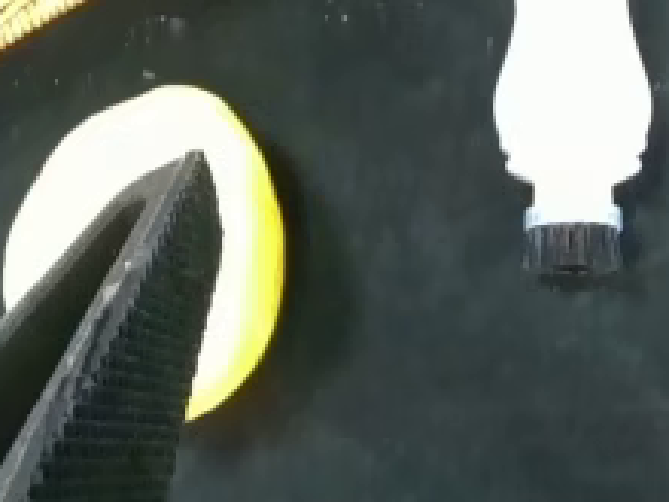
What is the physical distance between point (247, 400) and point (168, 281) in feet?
0.592

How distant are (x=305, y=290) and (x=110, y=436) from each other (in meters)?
0.195

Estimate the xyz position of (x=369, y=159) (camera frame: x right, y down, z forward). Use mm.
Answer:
(11, -27, 292)

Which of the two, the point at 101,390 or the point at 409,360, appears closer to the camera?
the point at 101,390

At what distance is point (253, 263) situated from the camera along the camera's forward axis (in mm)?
249

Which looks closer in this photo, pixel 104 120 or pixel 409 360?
pixel 104 120

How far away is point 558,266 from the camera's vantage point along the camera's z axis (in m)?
0.261

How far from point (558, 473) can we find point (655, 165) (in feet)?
0.311

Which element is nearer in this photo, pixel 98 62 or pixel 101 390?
pixel 101 390

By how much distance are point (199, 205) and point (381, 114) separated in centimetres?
18.6

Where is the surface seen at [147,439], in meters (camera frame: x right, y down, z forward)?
(-0.017, 0.018, 0.099)

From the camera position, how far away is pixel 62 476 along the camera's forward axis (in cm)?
8.2

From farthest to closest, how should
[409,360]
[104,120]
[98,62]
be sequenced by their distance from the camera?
1. [98,62]
2. [409,360]
3. [104,120]

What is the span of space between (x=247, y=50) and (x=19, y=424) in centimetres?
22.7

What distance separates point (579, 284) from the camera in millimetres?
279

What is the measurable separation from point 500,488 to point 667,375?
5.7 centimetres

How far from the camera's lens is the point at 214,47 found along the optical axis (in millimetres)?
303

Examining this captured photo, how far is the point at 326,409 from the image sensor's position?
278 mm

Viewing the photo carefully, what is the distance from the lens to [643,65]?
29.1cm

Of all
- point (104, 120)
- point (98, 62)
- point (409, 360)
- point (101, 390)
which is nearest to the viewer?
point (101, 390)

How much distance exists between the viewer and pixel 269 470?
27.6cm

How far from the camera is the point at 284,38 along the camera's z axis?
0.302 metres

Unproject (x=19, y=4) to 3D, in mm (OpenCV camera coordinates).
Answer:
(-88, -71, 295)
